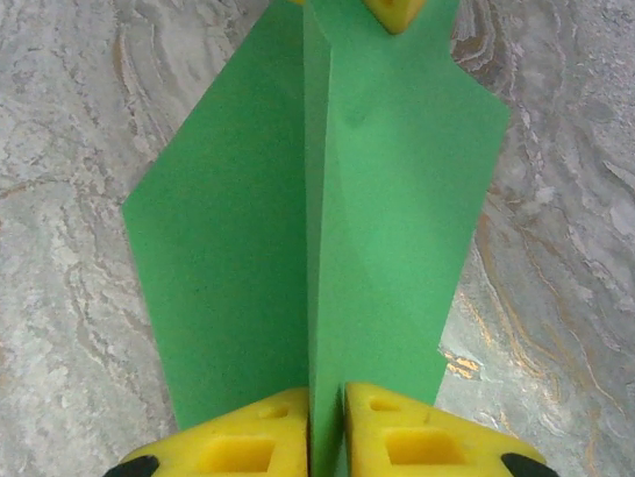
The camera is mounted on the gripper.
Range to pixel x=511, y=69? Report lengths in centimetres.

Somewhere near 17.7 centimetres.

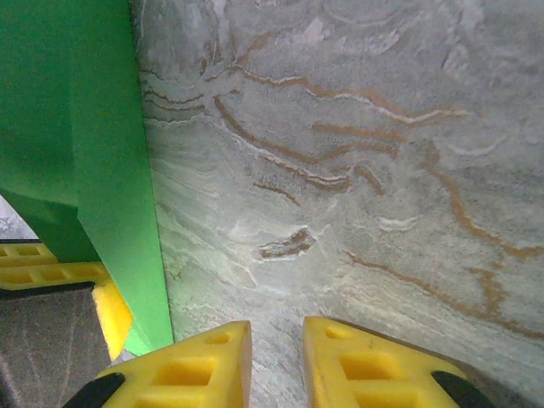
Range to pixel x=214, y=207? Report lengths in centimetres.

Somewhere near 12.4 centimetres.

